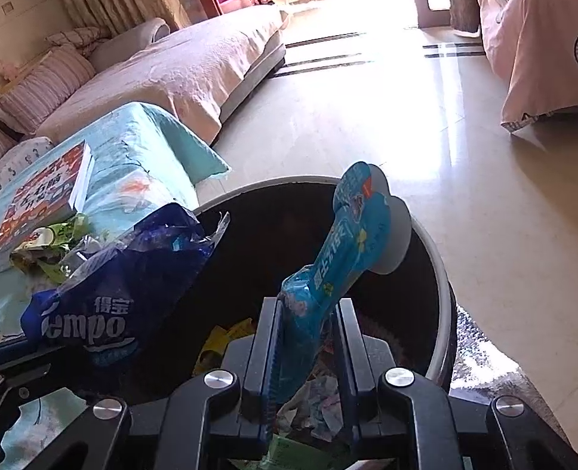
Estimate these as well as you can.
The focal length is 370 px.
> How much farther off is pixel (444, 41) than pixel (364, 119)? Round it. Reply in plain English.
It's 29 centimeters farther away.
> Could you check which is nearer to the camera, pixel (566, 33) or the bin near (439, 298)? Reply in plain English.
The closer one is the bin near (439, 298).
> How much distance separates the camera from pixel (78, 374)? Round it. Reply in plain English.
14 centimeters, roughly.
